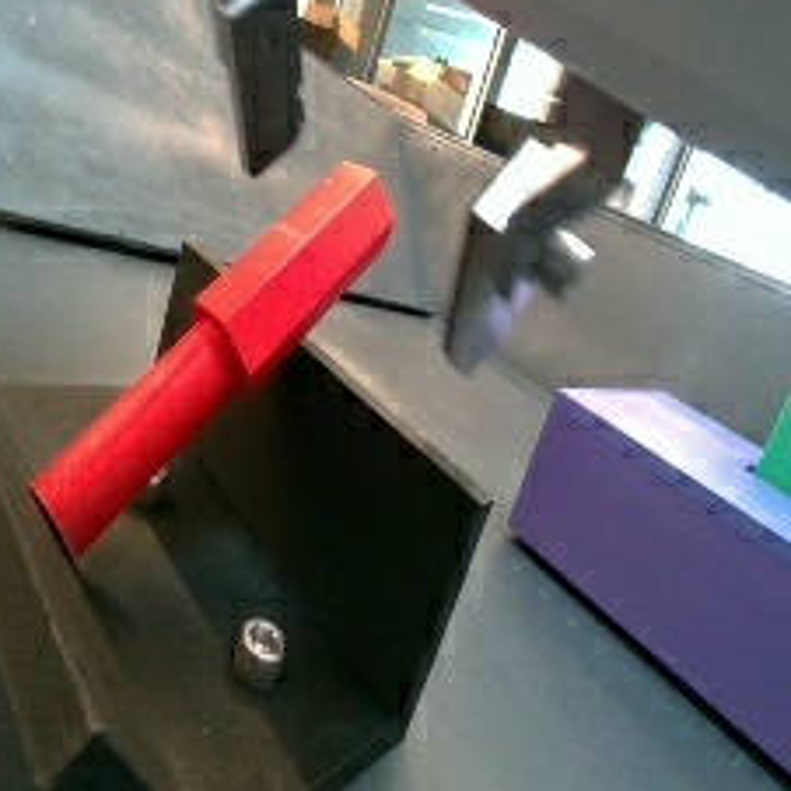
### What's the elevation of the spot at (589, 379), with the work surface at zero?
It's 2.7 centimeters up.

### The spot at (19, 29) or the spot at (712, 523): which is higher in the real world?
It's the spot at (19, 29).

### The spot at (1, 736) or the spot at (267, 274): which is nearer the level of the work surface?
It's the spot at (1, 736).

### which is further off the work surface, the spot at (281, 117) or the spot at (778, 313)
The spot at (778, 313) is higher.

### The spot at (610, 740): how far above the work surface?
Its height is 0.0 centimeters.

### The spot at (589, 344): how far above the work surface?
It's 4.9 centimeters up.

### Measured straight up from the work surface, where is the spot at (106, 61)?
It's 7.5 centimeters up.

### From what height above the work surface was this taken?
It's 8.5 centimeters up.

